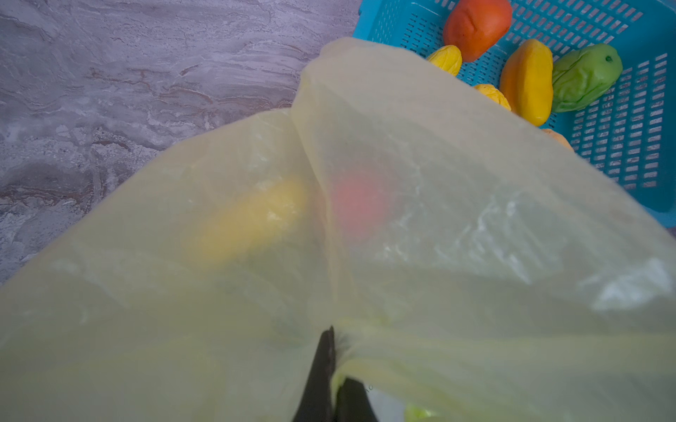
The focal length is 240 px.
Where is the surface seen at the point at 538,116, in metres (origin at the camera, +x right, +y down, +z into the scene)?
(0.253, -0.105, 0.295)

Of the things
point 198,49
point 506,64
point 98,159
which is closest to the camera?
point 98,159

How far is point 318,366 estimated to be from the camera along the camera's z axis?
74mm

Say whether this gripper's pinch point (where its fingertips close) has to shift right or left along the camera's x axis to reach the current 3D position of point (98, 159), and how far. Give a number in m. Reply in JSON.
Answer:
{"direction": "left", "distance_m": 0.261}

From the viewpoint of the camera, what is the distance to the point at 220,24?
30.7 cm

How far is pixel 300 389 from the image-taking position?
0.239 meters

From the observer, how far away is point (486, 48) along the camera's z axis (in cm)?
30.5

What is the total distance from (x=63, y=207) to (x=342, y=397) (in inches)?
13.65

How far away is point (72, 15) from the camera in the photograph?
28.3 centimetres

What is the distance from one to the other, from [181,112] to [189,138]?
3.4 centimetres

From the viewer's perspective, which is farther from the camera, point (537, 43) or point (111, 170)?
point (537, 43)

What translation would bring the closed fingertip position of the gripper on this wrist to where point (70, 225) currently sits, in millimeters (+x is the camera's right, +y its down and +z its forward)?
(-276, -32, 153)

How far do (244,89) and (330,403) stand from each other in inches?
12.60

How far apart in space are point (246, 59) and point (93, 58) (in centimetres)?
17.3

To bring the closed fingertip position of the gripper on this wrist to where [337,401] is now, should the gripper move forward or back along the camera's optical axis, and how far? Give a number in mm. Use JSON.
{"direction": "back", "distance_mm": 31}

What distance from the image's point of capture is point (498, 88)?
13.54 inches

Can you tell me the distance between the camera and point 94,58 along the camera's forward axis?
27.9 centimetres

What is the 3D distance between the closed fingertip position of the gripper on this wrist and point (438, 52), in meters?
0.319

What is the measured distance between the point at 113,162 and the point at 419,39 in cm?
41.5

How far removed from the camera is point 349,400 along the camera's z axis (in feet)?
0.204

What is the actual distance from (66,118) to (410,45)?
430 millimetres

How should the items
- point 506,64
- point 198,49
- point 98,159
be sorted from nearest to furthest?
1. point 98,159
2. point 198,49
3. point 506,64

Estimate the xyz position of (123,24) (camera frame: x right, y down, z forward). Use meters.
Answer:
(-0.260, -0.210, 0.290)

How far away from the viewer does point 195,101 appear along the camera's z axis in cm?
28.7

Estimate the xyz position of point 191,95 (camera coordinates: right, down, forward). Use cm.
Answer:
(-17.4, -12.6, 28.7)

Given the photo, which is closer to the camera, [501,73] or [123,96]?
[123,96]

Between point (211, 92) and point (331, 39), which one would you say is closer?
point (211, 92)
